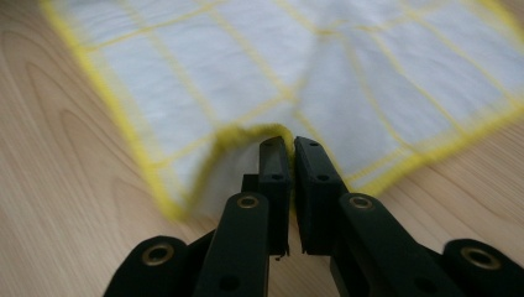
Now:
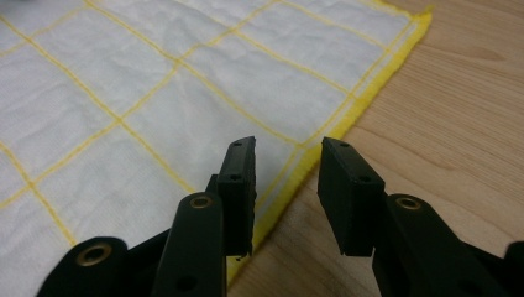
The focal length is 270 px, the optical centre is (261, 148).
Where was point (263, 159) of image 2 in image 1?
hidden
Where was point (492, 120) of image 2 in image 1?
out of view
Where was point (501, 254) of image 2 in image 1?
on the gripper
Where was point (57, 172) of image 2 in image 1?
[142, 155]
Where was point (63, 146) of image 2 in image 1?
[147, 132]
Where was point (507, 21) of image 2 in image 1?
out of view
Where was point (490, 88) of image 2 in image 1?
out of view
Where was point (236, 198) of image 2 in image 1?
on the gripper
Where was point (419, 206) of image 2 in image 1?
on the gripper
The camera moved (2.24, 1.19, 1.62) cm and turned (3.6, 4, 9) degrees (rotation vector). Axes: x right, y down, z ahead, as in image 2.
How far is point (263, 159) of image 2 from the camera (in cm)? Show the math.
Same point in image 1: hidden, so can't triangulate
Depth by eye ≈ 12.6 cm
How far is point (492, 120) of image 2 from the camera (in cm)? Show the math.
Same point in image 1: out of view, so can't triangulate
Depth by eye ≈ 13.8 cm
